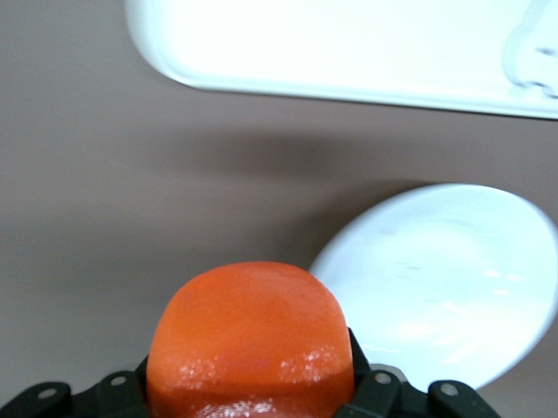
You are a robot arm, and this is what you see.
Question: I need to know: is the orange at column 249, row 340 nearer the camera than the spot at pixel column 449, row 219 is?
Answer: yes

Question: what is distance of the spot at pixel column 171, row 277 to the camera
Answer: 28.1 centimetres

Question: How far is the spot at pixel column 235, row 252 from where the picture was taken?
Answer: 27.8 centimetres

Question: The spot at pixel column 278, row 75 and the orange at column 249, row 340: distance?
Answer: 17.9 centimetres

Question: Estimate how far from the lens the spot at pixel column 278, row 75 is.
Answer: 22.7 centimetres

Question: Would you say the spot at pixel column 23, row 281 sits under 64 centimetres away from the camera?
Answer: yes

